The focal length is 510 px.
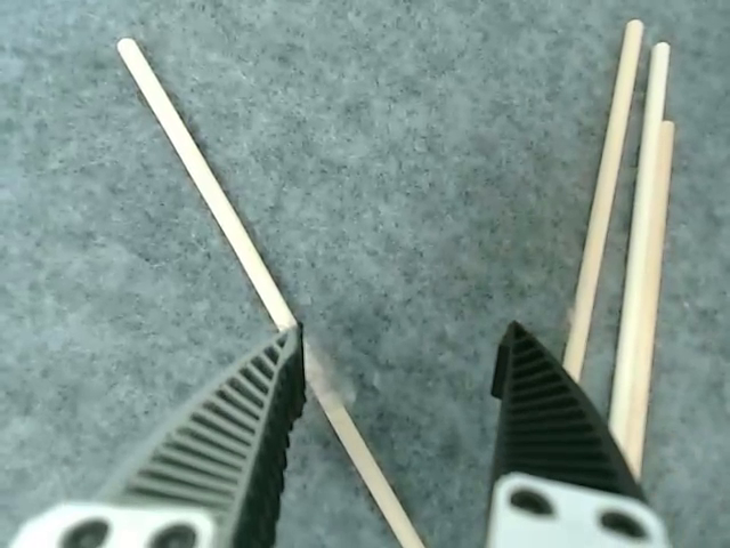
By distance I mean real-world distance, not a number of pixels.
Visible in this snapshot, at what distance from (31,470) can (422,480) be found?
0.355 ft

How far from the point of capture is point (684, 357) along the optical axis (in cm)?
17.3

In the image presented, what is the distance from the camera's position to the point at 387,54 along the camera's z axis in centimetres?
16.3

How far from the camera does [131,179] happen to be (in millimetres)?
147

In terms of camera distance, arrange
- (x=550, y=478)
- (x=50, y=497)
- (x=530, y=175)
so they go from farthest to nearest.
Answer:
(x=530, y=175) > (x=50, y=497) > (x=550, y=478)

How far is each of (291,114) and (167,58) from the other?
3.9 centimetres

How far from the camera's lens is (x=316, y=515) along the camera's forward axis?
149 mm

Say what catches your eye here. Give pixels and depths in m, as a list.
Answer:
- loose chopstick [208,184]: 0.148 m
- grey table [432,147]: 0.163 m

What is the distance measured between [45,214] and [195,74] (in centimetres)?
5.8

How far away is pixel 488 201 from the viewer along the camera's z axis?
0.164m

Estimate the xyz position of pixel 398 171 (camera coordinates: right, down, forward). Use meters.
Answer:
(0.011, -0.032, 0.160)

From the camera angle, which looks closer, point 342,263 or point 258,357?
point 258,357

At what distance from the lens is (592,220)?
0.553 feet

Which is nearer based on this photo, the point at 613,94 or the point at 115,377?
the point at 115,377

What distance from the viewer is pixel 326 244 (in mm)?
154

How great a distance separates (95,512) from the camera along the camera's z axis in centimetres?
7.2

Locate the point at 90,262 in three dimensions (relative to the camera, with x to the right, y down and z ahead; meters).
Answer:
(-0.076, -0.003, 0.143)

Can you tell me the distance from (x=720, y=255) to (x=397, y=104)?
0.123 meters
